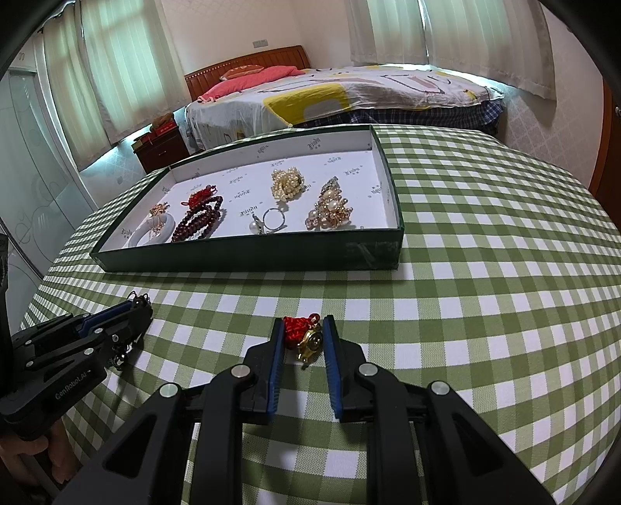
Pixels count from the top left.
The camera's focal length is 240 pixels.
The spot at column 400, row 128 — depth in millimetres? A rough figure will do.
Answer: About 392 millimeters
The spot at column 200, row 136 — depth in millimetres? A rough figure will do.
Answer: About 1441 millimeters
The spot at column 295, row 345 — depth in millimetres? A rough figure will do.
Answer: About 119 millimeters
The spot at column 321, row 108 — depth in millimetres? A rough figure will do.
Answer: About 484 millimeters
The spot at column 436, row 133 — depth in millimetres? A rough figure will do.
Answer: About 356 millimeters
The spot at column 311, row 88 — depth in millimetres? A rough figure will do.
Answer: About 462 millimeters
